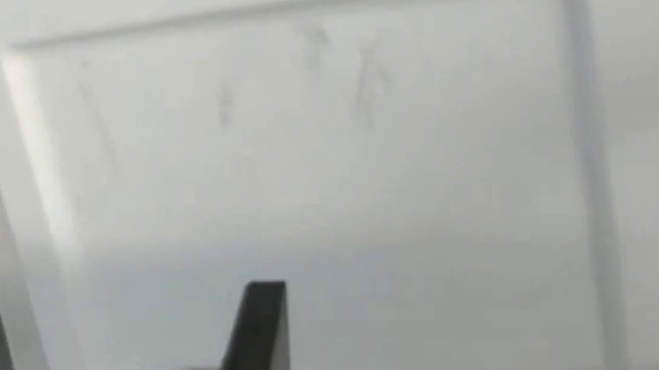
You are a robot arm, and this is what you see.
[request] how far away is point (165, 117) from the camera in this shot
Roughly is fine.
[reply] about 8 inches
[request] Quick one: depth of point (633, 168)? Roughly is fine.
[reply] about 6 inches
[request] What's the distance to point (627, 273) from the camera position? Roughly is fine.
[reply] about 6 inches
[request] Estimate how far from the lens point (236, 275) is. Roughly is fine.
[reply] about 8 inches
[request] Between point (128, 114) and point (627, 273), how far is it? Roughly is fine.
[reply] about 4 inches
[request] need distance point (165, 117) to point (380, 148)
Roughly is fine.
[reply] about 2 inches
